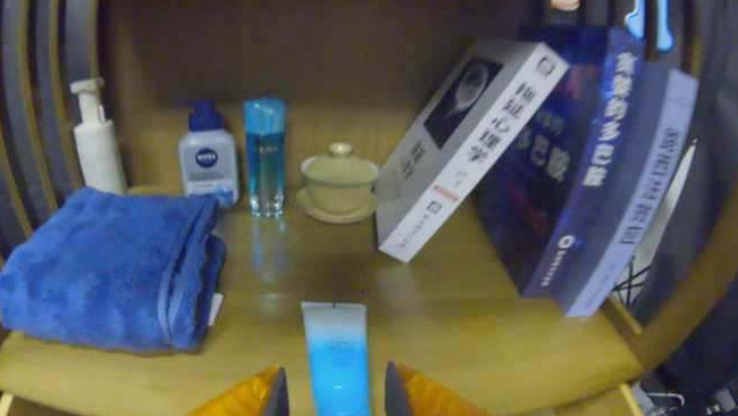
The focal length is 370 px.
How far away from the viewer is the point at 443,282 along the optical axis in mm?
310

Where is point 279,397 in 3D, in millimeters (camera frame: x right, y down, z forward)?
(-30, 74, 109)

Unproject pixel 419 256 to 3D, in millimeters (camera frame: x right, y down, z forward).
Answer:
(48, 51, 343)

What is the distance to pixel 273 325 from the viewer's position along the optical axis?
0.244 m

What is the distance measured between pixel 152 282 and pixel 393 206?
230 mm

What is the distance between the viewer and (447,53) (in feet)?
1.322

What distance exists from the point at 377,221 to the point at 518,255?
14.4cm

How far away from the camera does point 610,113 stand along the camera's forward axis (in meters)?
0.215

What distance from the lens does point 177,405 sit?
17.0cm

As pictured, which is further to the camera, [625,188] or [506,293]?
[506,293]

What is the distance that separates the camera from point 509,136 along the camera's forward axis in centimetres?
27.6

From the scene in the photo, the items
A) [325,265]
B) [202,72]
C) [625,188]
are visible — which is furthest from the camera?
[202,72]

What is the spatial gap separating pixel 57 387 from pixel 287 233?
0.866ft

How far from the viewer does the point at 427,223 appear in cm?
31.5

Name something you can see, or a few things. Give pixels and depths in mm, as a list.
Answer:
- saucer [340, 217]: 368 mm
- desk [469, 332]: 256 mm

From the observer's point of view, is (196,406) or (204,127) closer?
(196,406)

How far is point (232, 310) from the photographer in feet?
0.828

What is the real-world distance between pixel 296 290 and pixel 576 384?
233mm
